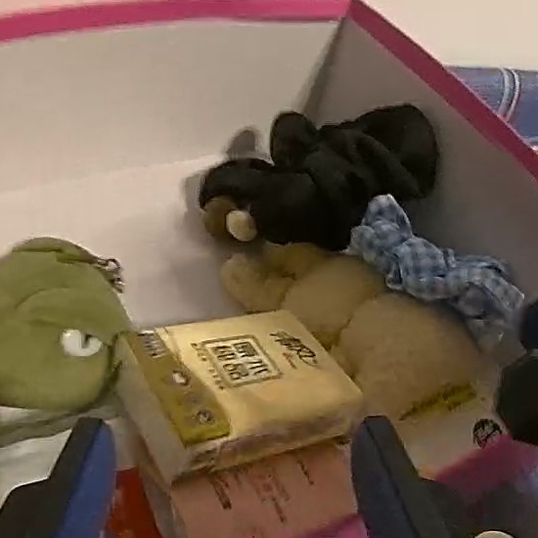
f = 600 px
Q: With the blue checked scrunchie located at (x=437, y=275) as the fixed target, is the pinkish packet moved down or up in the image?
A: up
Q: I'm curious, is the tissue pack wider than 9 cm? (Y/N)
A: N
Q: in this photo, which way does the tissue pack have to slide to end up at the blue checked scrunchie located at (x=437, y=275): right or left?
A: right
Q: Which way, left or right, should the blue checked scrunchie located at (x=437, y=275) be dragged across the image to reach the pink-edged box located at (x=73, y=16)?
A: left
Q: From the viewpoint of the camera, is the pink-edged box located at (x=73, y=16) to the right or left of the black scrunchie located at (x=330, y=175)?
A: left
